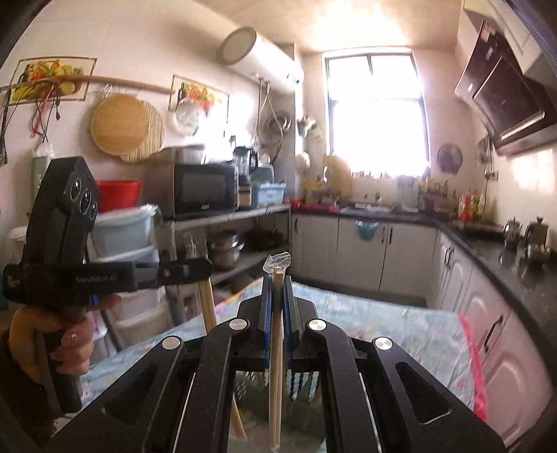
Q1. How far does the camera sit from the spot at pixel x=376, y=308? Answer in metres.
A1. 0.597 m

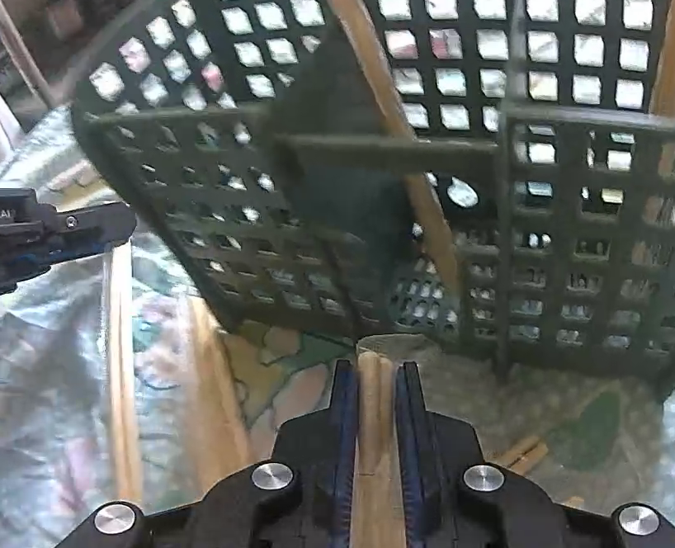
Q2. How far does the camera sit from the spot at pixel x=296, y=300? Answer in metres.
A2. 0.173 m

